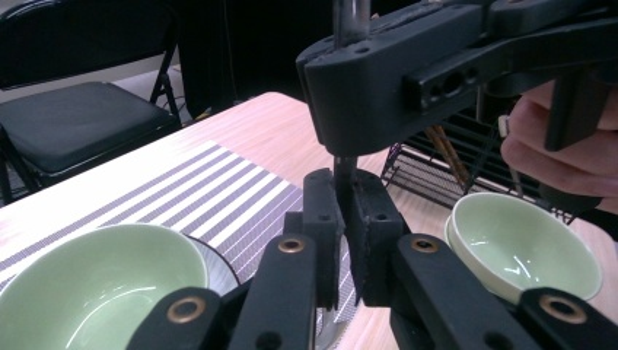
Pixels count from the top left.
Point (x=270, y=185) is at a depth of 41.5cm.
From the viewpoint of this photo, point (x=10, y=239) is 30.0cm away.
For point (x=513, y=75) versus point (x=572, y=271), closer to the camera is point (x=513, y=75).
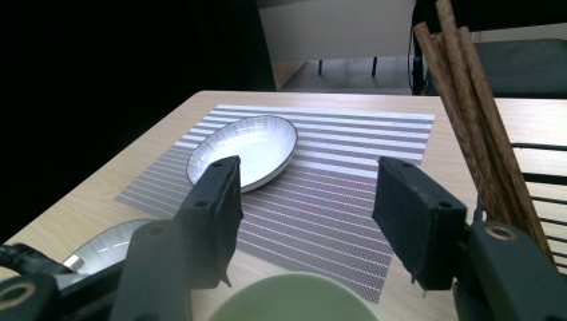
Point (x=535, y=133) is at a depth of 35.6cm.
From the viewpoint of this photo, point (x=424, y=98) is 47.3cm away.
For point (x=223, y=147) versus point (x=356, y=218), closer to the camera is point (x=356, y=218).
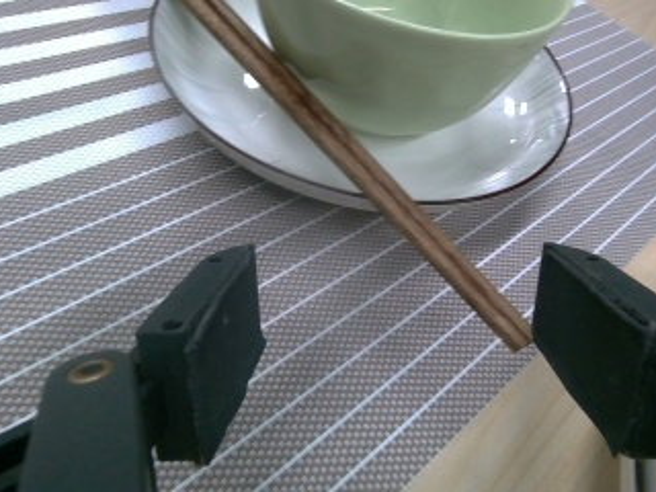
Point (x=445, y=353) is at a depth of 15.0cm.
From the viewpoint of this photo, point (x=620, y=374) is 7.1cm away.
For point (x=564, y=138) versus point (x=134, y=27), closer to the camera is point (x=564, y=138).
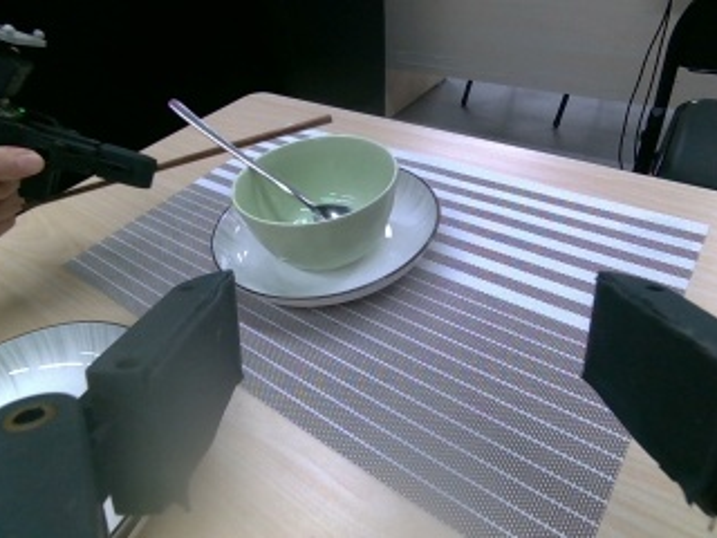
Point (x=278, y=292) is at a depth of 36.1cm.
From the viewpoint of this photo, point (x=28, y=198) is 35.9cm away.
For point (x=592, y=70) versus point (x=137, y=377), closer to the camera is point (x=137, y=377).
